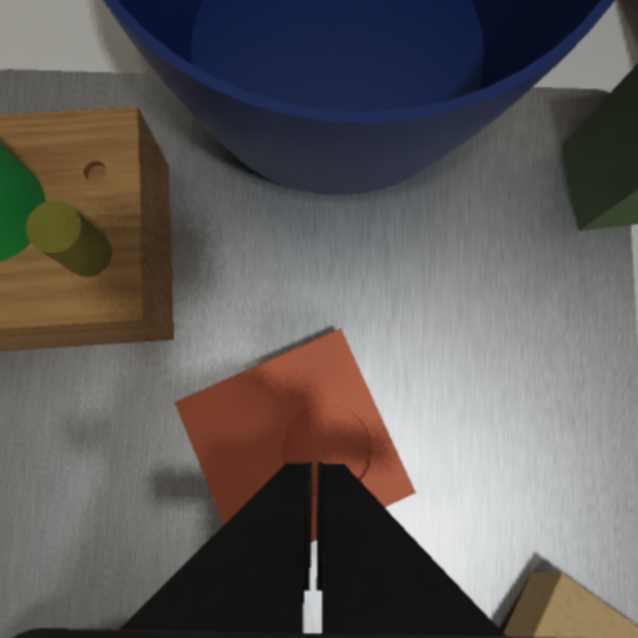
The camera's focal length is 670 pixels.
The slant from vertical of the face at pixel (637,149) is 0°.
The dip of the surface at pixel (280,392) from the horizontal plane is 0°.
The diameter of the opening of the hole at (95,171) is 0.9 cm.
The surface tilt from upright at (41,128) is 90°.
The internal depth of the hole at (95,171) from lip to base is 0.5 cm.
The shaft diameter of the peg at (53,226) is 1.8 cm.
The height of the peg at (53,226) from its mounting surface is 3.5 cm.
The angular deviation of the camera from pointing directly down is 9°.
